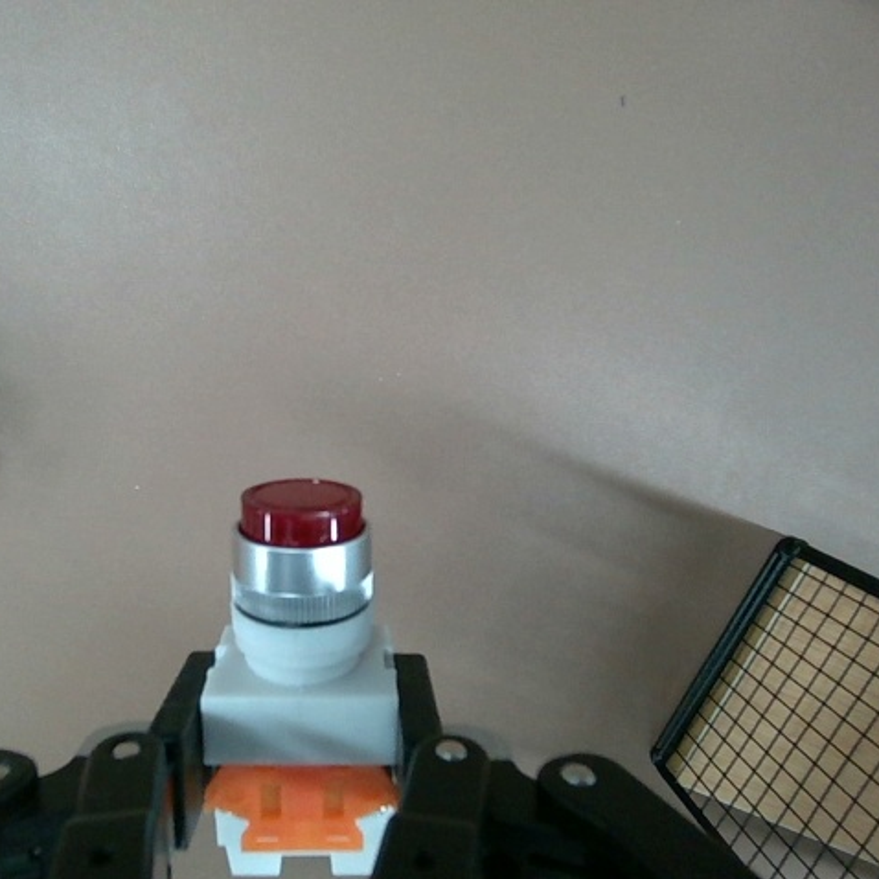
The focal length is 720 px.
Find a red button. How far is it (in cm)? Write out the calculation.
Pixel: (293, 513)
Endpoints: (241, 513), (361, 513)
Span in the image = 361 - 241 = 120 px
Physical span ≈ 2.3 cm
Depth = focal length × physical span / span in the image = 720 × 2.3 / 120 = 13.8 cm
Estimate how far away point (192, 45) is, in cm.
32.9
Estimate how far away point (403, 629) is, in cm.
40.1
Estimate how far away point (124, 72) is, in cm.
33.0
